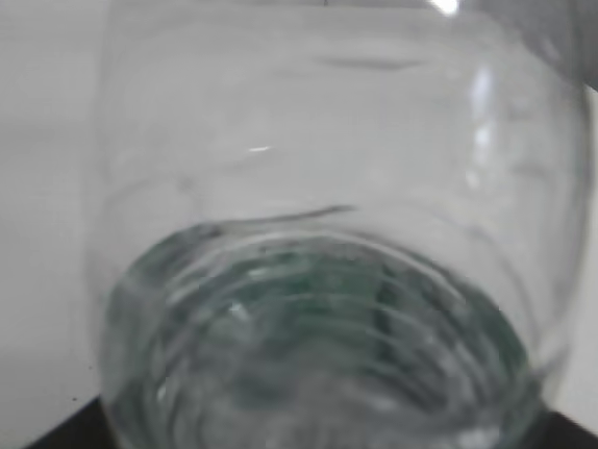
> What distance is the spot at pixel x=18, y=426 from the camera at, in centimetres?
Estimated at 16.5 centimetres.
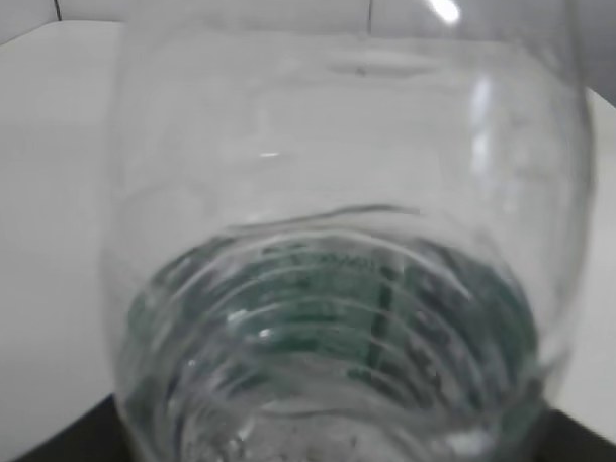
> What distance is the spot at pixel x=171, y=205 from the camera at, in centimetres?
Estimated at 28.2 centimetres.
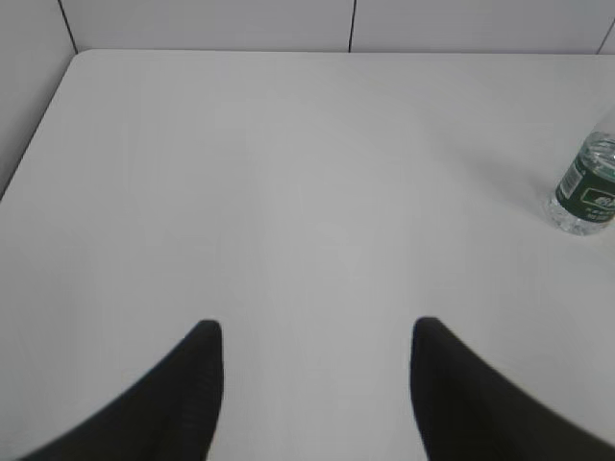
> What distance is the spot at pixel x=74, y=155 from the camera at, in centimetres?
Estimated at 54.0 centimetres.
